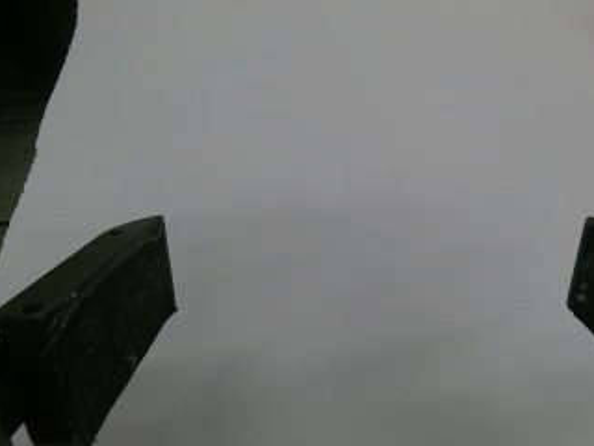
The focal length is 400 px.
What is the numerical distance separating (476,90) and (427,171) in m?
0.079

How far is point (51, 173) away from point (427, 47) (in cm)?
22.8

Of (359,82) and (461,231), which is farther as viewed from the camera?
(359,82)

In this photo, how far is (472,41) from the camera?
26.1 centimetres

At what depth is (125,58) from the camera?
253 millimetres

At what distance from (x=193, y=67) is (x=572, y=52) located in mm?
244

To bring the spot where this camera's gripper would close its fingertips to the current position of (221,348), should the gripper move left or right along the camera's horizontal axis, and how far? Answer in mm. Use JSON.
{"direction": "left", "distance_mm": 44}

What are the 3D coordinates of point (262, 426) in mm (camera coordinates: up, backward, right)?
(-61, -121, -10)

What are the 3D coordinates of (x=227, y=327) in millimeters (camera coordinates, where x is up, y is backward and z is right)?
(-36, -141, -24)

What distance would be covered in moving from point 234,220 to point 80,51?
0.173m

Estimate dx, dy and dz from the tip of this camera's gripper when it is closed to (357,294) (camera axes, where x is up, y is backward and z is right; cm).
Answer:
(-2.4, -3.7, 0.4)

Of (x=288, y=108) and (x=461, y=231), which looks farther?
(x=288, y=108)

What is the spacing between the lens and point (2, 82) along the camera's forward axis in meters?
1.254

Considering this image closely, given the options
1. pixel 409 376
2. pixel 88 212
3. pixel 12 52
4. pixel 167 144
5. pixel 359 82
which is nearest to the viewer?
pixel 409 376

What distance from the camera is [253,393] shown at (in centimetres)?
12.7

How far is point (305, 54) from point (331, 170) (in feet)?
0.340

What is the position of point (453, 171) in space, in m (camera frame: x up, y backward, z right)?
(0.024, -0.185, 0.074)

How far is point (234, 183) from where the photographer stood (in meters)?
0.184

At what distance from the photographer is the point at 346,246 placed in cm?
16.1

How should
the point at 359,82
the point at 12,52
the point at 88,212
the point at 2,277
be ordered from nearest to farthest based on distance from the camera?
1. the point at 2,277
2. the point at 88,212
3. the point at 359,82
4. the point at 12,52

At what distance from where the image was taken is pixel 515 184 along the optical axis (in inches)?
7.05

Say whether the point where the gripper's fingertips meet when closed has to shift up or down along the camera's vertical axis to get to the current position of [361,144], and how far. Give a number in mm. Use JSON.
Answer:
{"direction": "up", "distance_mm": 41}

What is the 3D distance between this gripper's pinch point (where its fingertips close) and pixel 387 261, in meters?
0.050

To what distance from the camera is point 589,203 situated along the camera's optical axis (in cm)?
17.1

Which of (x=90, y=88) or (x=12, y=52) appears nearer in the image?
(x=90, y=88)

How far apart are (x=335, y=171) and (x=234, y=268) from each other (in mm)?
66

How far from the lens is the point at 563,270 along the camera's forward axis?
150mm
